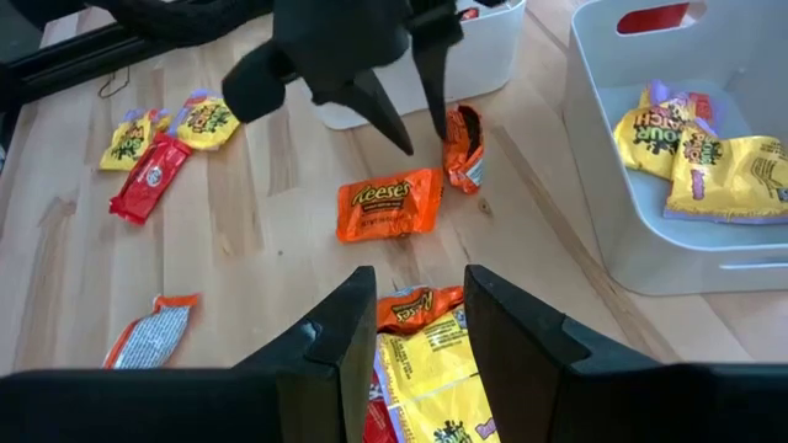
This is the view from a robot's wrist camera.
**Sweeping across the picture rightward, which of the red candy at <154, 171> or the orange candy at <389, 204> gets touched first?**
the red candy

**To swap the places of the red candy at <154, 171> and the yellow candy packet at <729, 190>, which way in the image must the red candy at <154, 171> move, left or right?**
right

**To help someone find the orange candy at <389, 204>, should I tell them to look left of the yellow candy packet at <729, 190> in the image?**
yes

